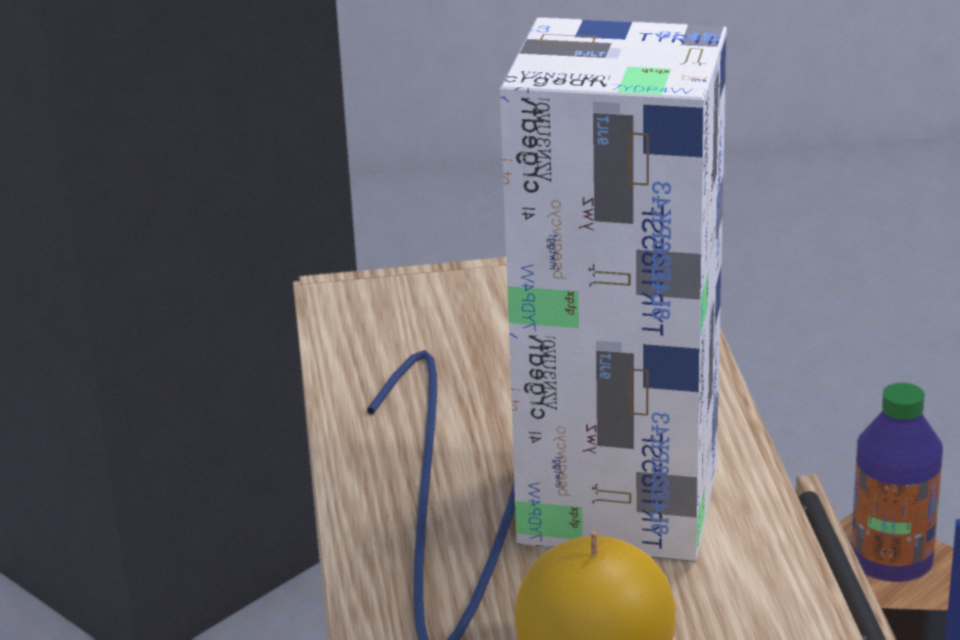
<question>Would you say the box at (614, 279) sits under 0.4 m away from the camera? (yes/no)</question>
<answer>no</answer>
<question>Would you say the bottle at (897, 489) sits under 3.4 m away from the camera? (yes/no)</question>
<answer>yes</answer>
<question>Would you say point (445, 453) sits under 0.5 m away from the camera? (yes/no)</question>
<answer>no</answer>
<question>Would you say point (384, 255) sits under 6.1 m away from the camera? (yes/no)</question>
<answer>yes</answer>
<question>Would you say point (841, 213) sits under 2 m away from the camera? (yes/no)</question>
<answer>no</answer>
